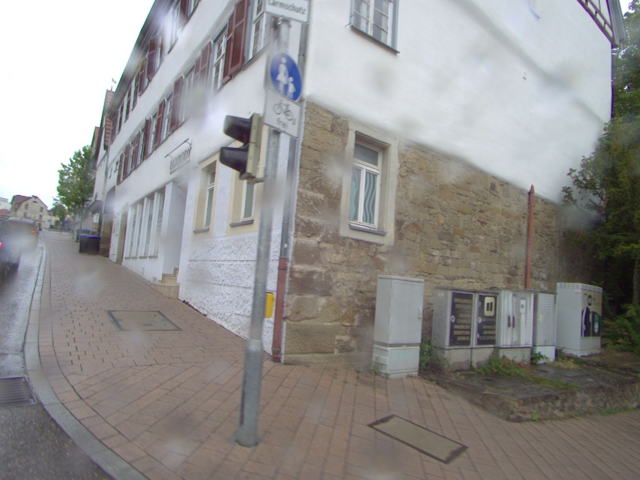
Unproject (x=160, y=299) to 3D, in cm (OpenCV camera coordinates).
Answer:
(-378, 137, 915)

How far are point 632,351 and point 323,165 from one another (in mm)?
9157

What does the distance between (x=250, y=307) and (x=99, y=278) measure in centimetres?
761

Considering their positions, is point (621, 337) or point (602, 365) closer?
point (602, 365)

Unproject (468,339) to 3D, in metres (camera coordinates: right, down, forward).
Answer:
(2.55, 1.65, 6.89)

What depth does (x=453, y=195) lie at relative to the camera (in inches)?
315

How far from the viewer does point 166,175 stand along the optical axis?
1158cm

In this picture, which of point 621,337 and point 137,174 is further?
point 137,174

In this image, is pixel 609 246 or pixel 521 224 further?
pixel 609 246

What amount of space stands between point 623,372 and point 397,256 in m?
5.27

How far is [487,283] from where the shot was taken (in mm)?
8749

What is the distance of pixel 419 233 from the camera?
7.33 meters

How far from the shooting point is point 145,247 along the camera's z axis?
13627 millimetres

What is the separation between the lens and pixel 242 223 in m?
7.10

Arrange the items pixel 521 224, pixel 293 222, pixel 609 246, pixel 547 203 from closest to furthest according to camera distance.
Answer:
pixel 293 222 → pixel 521 224 → pixel 547 203 → pixel 609 246

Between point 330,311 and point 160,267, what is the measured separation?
23.1 ft

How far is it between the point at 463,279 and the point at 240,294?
454cm

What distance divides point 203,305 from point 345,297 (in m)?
3.48

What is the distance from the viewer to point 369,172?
6.84m

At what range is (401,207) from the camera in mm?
6976

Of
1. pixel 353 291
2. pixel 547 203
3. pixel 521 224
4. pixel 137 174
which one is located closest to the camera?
pixel 353 291

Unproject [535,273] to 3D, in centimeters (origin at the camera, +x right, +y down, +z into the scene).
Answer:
(538, 81, 1018)

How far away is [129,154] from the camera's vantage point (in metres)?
17.8
